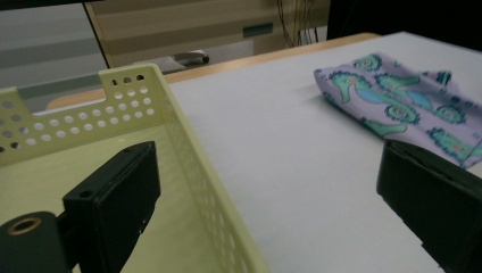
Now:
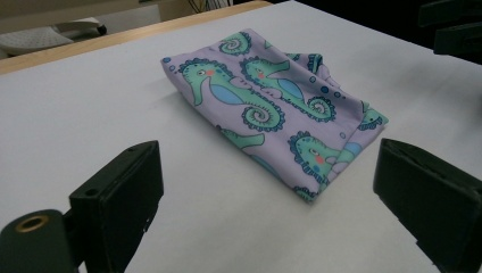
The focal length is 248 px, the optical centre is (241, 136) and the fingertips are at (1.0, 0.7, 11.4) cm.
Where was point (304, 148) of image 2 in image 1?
[441, 139]
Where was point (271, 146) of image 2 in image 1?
[412, 133]
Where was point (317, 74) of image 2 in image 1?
[447, 87]
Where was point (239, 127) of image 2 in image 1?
[383, 119]
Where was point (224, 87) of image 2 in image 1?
[366, 91]
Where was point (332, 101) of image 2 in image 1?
[462, 109]
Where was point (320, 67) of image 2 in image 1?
[448, 82]
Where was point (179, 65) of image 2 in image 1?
[328, 74]
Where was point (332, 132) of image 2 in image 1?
[464, 132]
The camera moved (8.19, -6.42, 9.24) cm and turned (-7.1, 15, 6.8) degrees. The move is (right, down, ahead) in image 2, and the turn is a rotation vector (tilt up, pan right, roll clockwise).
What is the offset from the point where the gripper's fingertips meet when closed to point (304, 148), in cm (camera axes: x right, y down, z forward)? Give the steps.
Match in image 1: (441, 139)
Lens distortion: small
Corrected for the turn = (441, 139) rotated by (7.1, -15, -6.8) degrees = (350, 93)
Shift in y = 93 − 148 = -55 px
Pixels from centre = 93 − 136 = -43 px
Depth = (focal length × move down − pixels from centre × move ahead) ÷ shift = (248 × (-6.42) − (-43) × 9.24) ÷ (-55) = (-1592.16 − (-397.32)) ÷ (-55) = -1194.84 ÷ (-55) = 21.7 cm
Right of the camera = (x − centre x) × depth ÷ focal length = (304 − 241) × 21.7 ÷ 248 = 5.5 cm
Down from the camera = (y − centre y) × depth ÷ focal length = (148 − 136) × 21.7 ÷ 248 = 1.0 cm
Offset = (right, down, depth) − fingertips = (5.5, 1.0, 21.7) − (1.0, 0.7, 11.4) = (4.5, 0.3, 10.3) cm
If I closed now, would that point be between the fingertips? no
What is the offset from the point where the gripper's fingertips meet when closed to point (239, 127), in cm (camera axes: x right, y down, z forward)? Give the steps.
Match in image 1: (383, 119)
Lens distortion: small
Corrected for the turn = (383, 119) rotated by (7.1, -15, -6.8) degrees = (304, 79)
Shift in x = 304 − 239 = 65 px
Pixels from centre = 304 − 241 = 63 px
Depth = (focal length × move right − pixels from centre × move ahead) ÷ shift = (248 × 8.19 − 63 × 9.24) ÷ 65 = (2031.12 − 582.12) ÷ 65 = 1449 ÷ 65 = 22.3 cm
Right of the camera = (x − centre x) × depth ÷ focal length = (239 − 241) × 22.3 ÷ 248 = -0.2 cm
Down from the camera = (y − centre y) × depth ÷ focal length = (127 − 136) × 22.3 ÷ 248 = -0.8 cm
Offset = (right, down, depth) − fingertips = (-0.2, -0.8, 22.3) − (1.0, 0.7, 11.4) = (-1.2, -1.5, 10.9) cm
If I closed now, would that point be between the fingertips? no
